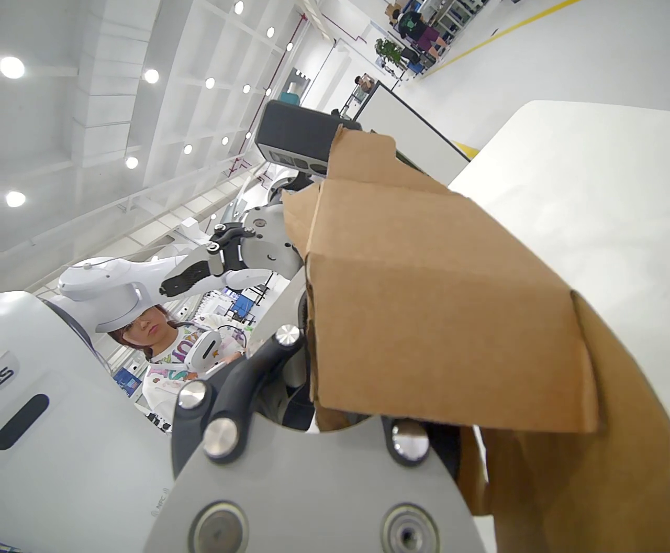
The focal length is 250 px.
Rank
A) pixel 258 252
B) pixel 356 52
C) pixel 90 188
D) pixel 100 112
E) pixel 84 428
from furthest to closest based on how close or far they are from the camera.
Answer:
pixel 356 52
pixel 90 188
pixel 100 112
pixel 84 428
pixel 258 252

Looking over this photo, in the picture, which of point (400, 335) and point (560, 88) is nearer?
point (400, 335)

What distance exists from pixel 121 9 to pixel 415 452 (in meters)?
5.279

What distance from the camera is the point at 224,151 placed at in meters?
6.276

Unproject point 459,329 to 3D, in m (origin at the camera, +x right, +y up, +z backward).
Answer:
(0.035, -0.018, -0.066)

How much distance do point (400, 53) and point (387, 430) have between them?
523.4 cm

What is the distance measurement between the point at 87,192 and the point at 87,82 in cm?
169.6

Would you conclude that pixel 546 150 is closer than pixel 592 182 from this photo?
No

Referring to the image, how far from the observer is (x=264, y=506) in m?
0.047

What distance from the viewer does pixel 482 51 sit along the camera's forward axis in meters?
2.312

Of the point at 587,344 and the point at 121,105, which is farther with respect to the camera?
the point at 121,105

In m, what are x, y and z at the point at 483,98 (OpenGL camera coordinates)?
(1.171, 1.253, -1.824)

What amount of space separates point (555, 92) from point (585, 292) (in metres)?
1.626

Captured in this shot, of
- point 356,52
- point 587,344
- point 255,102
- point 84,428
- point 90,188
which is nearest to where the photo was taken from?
point 587,344

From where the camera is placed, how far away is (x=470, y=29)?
298.8 cm

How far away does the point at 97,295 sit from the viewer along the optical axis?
428 millimetres

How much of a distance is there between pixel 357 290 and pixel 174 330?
102.5 cm

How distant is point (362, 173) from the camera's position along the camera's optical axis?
11.9 centimetres

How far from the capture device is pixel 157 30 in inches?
140.45

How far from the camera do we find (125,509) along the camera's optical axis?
304 millimetres

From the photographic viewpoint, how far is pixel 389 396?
0.195 feet

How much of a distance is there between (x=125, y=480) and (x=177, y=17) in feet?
18.083

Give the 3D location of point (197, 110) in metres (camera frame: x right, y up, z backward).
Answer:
(-2.684, 3.066, -4.873)
